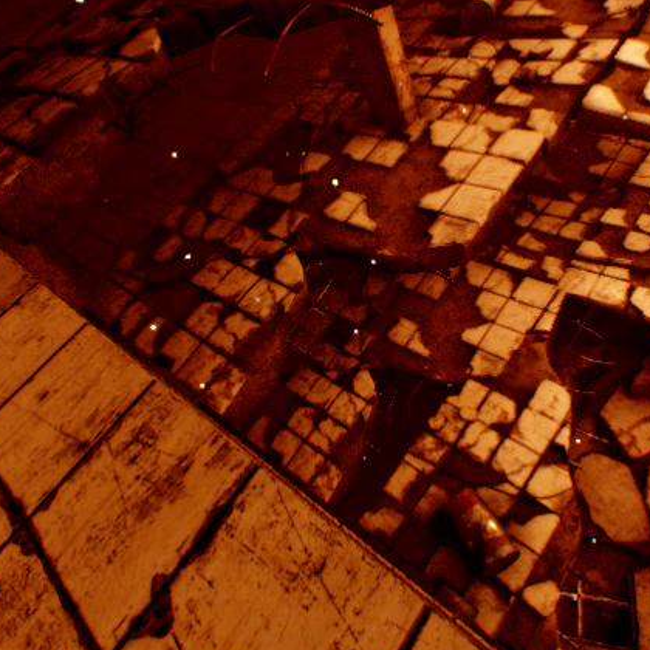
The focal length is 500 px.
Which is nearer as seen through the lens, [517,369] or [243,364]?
[243,364]

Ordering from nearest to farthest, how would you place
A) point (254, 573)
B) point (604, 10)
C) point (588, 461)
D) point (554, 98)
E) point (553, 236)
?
1. point (254, 573)
2. point (554, 98)
3. point (604, 10)
4. point (588, 461)
5. point (553, 236)

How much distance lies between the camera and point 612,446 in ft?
27.8

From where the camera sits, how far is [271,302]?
6.14 metres

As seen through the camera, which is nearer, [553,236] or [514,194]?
[553,236]

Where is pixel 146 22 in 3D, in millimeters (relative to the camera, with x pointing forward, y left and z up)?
(4420, 1618, 2767)

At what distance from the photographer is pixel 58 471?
166cm

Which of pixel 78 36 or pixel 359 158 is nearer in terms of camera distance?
pixel 78 36

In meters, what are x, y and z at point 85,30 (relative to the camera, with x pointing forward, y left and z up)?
(4.90, 2.38, 2.97)

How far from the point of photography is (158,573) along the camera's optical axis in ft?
4.33

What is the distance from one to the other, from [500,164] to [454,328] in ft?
11.1

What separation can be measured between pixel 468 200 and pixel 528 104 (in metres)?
1.99

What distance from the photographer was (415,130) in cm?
703

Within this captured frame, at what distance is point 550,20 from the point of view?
750 cm

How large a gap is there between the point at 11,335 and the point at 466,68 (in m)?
7.62

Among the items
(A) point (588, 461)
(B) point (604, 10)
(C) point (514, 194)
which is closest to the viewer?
(B) point (604, 10)

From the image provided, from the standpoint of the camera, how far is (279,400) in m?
9.27

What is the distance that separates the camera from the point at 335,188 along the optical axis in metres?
7.04

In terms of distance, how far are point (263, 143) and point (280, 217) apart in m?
2.20

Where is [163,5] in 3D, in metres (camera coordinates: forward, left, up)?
(4.53, 1.51, 3.00)

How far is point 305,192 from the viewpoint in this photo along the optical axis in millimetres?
7243

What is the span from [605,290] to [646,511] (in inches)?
147

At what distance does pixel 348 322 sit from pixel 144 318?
13.0ft
